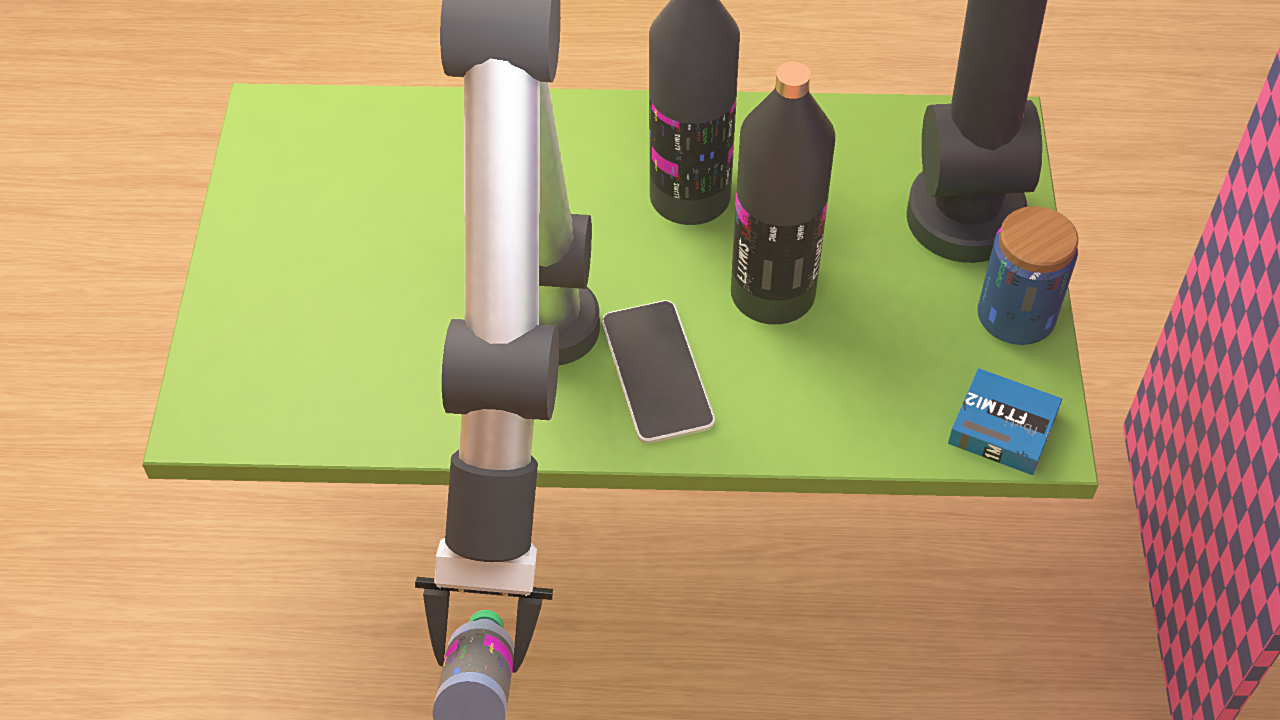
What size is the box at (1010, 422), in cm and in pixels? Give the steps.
Real size ≈ 8.5 cm
Opposite edges: (962, 404), (1047, 436)
Size in pixels = sqrt((1047 - 962)^2 + (436 - 404)^2) = 91 px
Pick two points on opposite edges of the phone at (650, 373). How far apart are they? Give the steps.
Real size ≈ 7.7 cm
Opposite edges: (620, 383), (693, 360)
Size in pixels = sqrt((693 - 620)^2 + (383 - 360)^2) = 77 px
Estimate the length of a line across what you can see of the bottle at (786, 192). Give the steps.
Real size ≈ 8.4 cm
Opposite edges: (737, 189), (827, 196)
Size in pixels = sqrt((827 - 737)^2 + (196 - 189)^2) = 90 px
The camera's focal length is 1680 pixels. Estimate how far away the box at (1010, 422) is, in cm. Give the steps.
Depth = focal length * real size / size in pixels = 1680 * 8.5 / 91 = 156.9 cm
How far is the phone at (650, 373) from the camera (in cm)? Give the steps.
Depth = focal length * real size / size in pixels = 1680 * 7.7 / 77 = 168.0 cm
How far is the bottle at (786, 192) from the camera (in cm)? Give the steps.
Depth = focal length * real size / size in pixels = 1680 * 8.4 / 90 = 156.8 cm
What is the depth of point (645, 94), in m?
1.898
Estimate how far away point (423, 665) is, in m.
2.237
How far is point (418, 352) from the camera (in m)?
1.691
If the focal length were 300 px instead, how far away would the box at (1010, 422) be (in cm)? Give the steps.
Depth = focal length * real size / size in pixels = 300 * 8.5 / 91 = 28.0 cm
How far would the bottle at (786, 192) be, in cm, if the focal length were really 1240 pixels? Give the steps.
Depth = focal length * real size / size in pixels = 1240 * 8.4 / 90 = 115.7 cm
